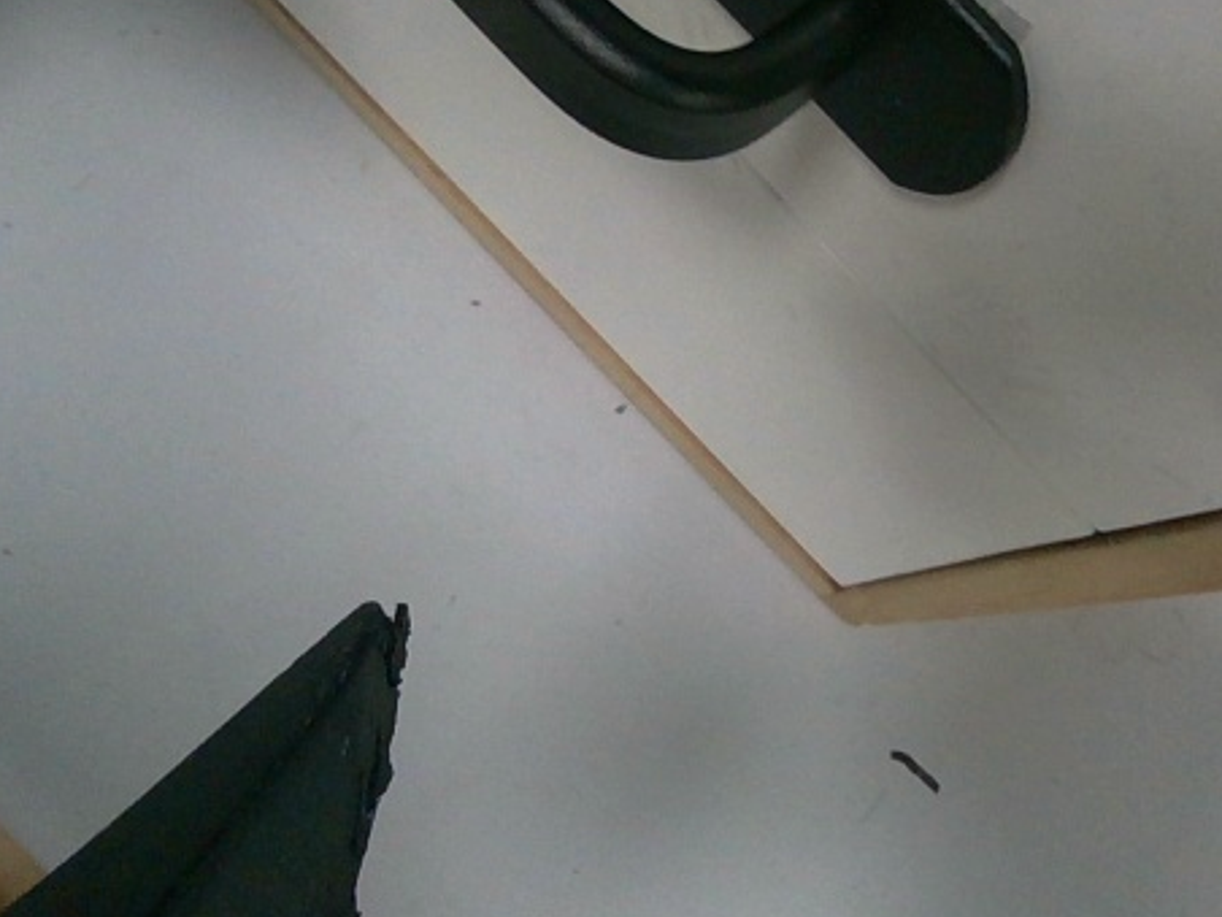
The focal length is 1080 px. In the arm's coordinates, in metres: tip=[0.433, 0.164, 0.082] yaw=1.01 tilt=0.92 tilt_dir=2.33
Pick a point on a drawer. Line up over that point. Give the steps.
Drawer: pixel (1190, 220)
Going straight down, the gripper lands at: (513, 701)
Offset right in the picture: about 0.036 m
Offset up in the picture: about 0.037 m
Picture right, in the arm's axes = (cos(yaw), sin(yaw)) = (cos(1.01), sin(1.01)) = (0.532, 0.847)
Picture up, in the arm's axes = (-sin(yaw), cos(yaw)) = (-0.847, 0.532)
Move = offset right * picture right + offset up * picture up = 0.036 * (0.532, 0.847) + 0.037 * (-0.847, 0.532) = (-0.012, 0.050) m
Target = tip + move = (0.433, 0.164) + (-0.012, 0.050) = (0.421, 0.214) m
Length of the move = sqrt((-0.012)^2 + 0.050^2) = 0.051 m
Lined up already (within 0.02 m)? 0.051 >= 0.02, so no
